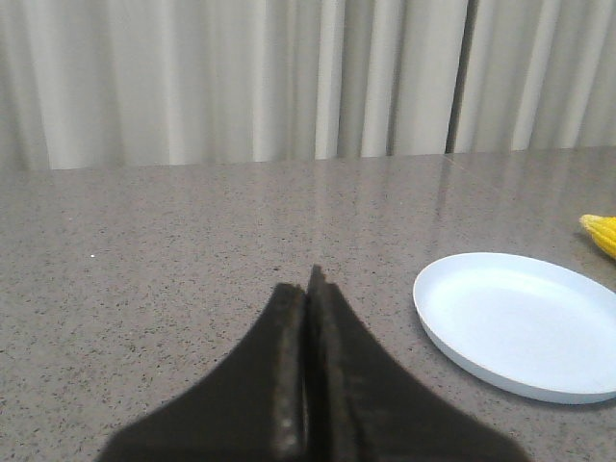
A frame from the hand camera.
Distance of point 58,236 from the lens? Approx. 52.4cm.
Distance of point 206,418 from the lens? Approx. 6.3cm.
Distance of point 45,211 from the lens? Approx. 58.3cm.
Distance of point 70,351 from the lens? Approx. 35.9cm.
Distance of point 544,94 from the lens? Approx. 84.8cm.
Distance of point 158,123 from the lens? Approx. 73.2cm.
